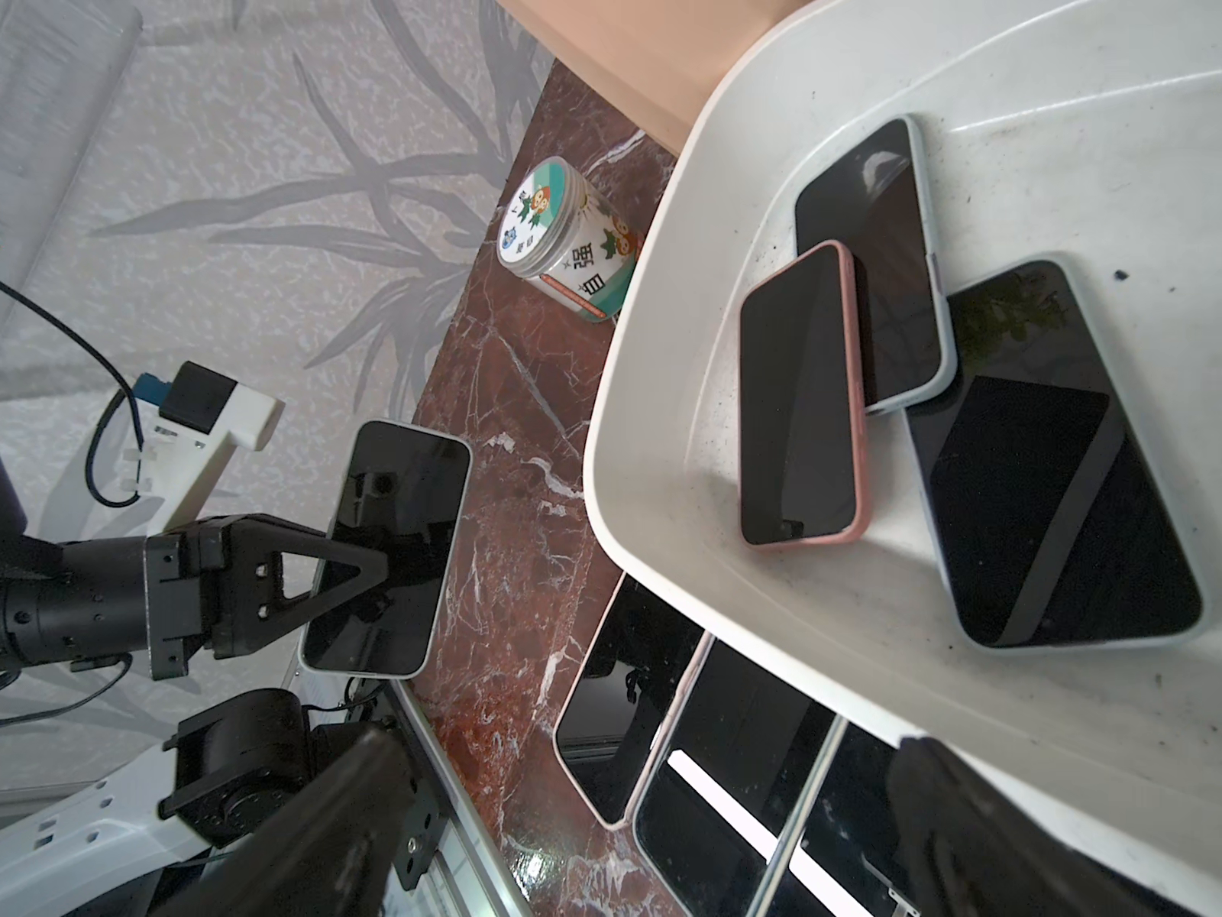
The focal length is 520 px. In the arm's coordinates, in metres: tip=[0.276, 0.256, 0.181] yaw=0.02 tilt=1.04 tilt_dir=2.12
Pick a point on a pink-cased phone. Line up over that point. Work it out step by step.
Pink-cased phone: pixel (855, 529)
Spot straight below the gripper: (847, 726)
Error right in the picture ≈ -0.008 m
Error up in the picture ≈ 0.071 m
Picture right, in the arm's axes = (cos(yaw), sin(yaw)) = (cos(0.02), sin(0.02)) = (1.000, 0.020)
Picture up, in the arm's axes = (-sin(yaw), cos(yaw)) = (-0.020, 1.000)
Move = error right * picture right + error up * picture up = -0.008 * (1.000, 0.020) + 0.071 * (-0.020, 1.000) = (-0.009, 0.071) m
New position = tip + move = (0.276, 0.256) + (-0.009, 0.071) = (0.267, 0.327) m
Distance to move = sqrt((-0.009)^2 + 0.071^2) = 0.072 m
Lined up before the move (within 0.02 m)? 0.072 >= 0.02, so no
